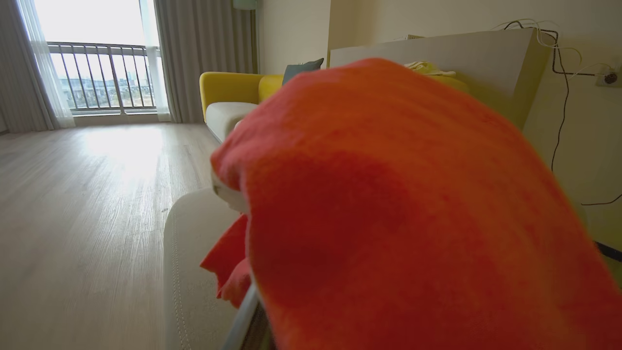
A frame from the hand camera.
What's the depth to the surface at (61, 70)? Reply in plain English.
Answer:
Roughly 2.48 meters from the viewpoint.
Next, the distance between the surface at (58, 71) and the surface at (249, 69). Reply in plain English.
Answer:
About 2.15 meters apart.
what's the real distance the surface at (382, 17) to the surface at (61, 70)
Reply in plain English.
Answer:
That's roughly 3.32 meters.
